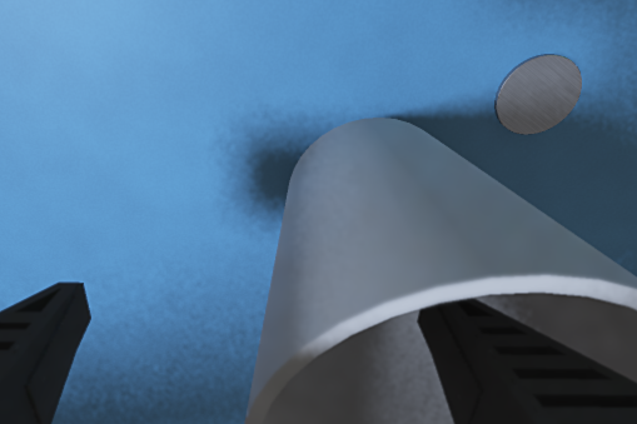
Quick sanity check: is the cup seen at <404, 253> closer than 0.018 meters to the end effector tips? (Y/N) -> N
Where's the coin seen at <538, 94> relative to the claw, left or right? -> right
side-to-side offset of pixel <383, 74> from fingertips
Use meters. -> 0.041 right
